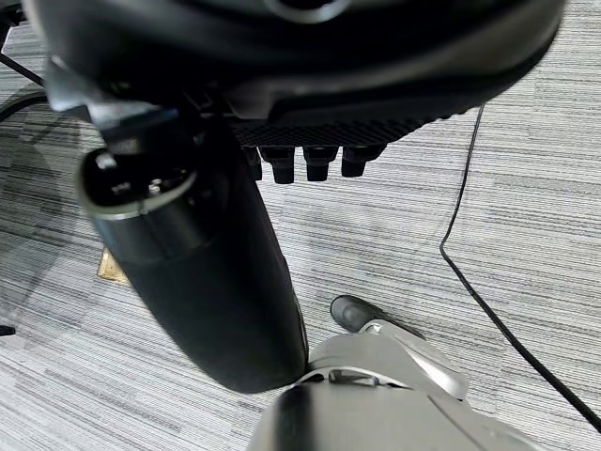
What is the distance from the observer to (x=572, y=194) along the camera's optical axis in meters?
0.524

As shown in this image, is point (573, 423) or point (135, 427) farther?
point (135, 427)

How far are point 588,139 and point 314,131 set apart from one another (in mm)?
719

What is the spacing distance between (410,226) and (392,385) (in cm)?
50.8

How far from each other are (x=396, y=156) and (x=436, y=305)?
0.322 m

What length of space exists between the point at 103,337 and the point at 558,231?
103.8 centimetres

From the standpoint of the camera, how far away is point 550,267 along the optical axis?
1.709ft

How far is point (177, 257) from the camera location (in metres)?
0.060

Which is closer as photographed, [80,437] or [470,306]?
[470,306]

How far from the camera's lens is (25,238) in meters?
0.868

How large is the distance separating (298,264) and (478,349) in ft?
1.273

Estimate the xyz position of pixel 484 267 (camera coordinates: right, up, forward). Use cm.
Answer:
(35.7, -6.3, 54.9)

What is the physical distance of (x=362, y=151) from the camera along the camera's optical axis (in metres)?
0.121

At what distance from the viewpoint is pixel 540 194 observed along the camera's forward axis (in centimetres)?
53.8

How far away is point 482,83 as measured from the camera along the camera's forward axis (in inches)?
2.36

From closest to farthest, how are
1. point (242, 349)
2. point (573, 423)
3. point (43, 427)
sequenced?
point (242, 349) → point (573, 423) → point (43, 427)

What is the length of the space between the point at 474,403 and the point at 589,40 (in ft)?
2.468

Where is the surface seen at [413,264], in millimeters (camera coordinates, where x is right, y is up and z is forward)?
(234, -61, 582)

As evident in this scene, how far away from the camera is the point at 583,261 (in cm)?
50.7

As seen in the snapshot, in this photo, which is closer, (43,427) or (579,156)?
(579,156)

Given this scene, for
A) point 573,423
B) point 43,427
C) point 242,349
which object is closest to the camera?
point 242,349

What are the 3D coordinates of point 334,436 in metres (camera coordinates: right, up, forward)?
(0.010, -0.056, 0.079)

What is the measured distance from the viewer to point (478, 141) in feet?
1.906
